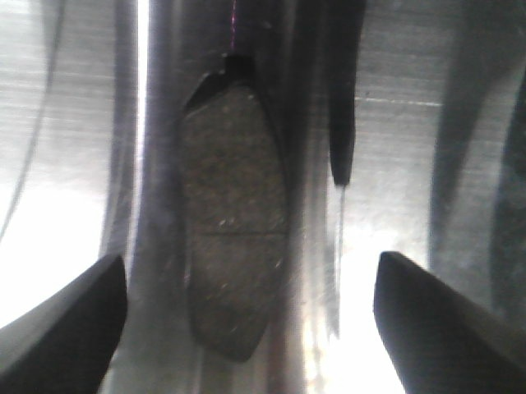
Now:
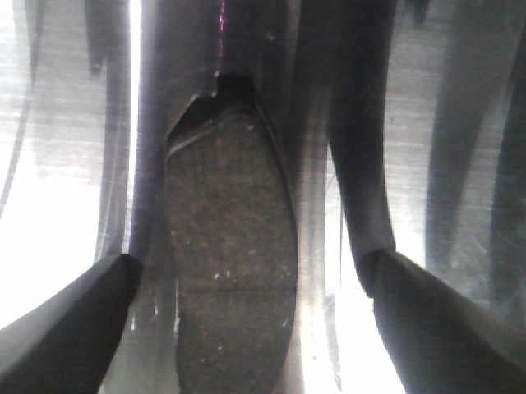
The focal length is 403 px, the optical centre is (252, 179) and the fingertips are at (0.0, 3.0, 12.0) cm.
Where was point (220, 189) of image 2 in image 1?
[226, 148]
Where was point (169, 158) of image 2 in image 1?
[186, 122]
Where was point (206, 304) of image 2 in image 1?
[213, 247]
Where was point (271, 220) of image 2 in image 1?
[267, 174]
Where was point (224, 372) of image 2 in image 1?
[227, 308]
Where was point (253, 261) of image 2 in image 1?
[253, 209]
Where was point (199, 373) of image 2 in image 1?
[205, 309]
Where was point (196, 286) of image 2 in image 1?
[205, 232]
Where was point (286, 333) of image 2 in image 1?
[279, 273]
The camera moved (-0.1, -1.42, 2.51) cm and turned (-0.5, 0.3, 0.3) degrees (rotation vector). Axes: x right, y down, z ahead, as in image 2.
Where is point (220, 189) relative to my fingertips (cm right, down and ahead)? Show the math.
In image 1: (226, 148)
Lens distortion: small
Without the rotation = (226, 148) rotated by (0.5, -0.3, -0.3) degrees = (224, 145)
Parallax in y = 145 - 189 = -44 px
Pixels from centre = 145 - 179 = -34 px
Depth = (focal length * move down - pixels from centre * move ahead) / parallax = (403 * (-1.42) - (-34) * 2.51) / (-44) = (-572.26 - (-85.34)) / (-44) = -486.92 / (-44) = 11.1 cm
Right of the camera = (x - centre x) * depth / focal length = (220 - 252) * 11.1 / 403 = -0.9 cm
Down from the camera = (y - centre y) * depth / focal length = (189 - 179) * 11.1 / 403 = 0.3 cm
Offset = (right, down, depth) - fingertips = (-0.9, 0.3, 11.1) - (0.0, 3.0, 12.0) = (-0.9, -2.7, -0.9) cm
If I closed now, would that point be between the fingertips? no
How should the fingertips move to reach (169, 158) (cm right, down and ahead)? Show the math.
In image 1: (186, 122)
Lens distortion: small
Without the rotation = (186, 122) rotated by (0.5, -0.3, -0.3) degrees = (183, 119)
Parallax in y = 119 - 158 = -39 px
Pixels from centre = 119 - 179 = -60 px
Depth = (focal length * move down - pixels from centre * move ahead) / parallax = (403 * (-1.42) - (-60) * 2.51) / (-39) = (-572.26 - (-150.6)) / (-39) = -421.66 / (-39) = 10.8 cm
Right of the camera = (x - centre x) * depth / focal length = (169 - 252) * 10.8 / 403 = -2.2 cm
Down from the camera = (y - centre y) * depth / focal length = (158 - 179) * 10.8 / 403 = -0.6 cm
Offset = (right, down, depth) - fingertips = (-2.2, -0.6, 10.8) - (0.0, 3.0, 12.0) = (-2.2, -3.6, -1.2) cm
If I closed now, would that point be between the fingertips? no
